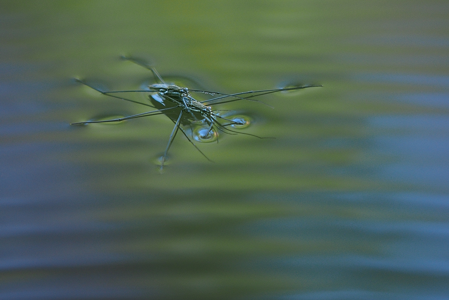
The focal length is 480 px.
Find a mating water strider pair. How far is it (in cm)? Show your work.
Location: (186, 108)
Edge pixels: (71, 123), (320, 85)
Apparent size = sqrt((320 - 71)**2 + (123 - 85)**2) = 252 px
Real size ~ 3.0 cm
Distance from the camera = focal length * real size / apparent size = 480 * 3.0 / 252 = 5.7 cm
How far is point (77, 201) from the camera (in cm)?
5.1
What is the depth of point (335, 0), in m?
0.068
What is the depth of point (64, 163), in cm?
5.3
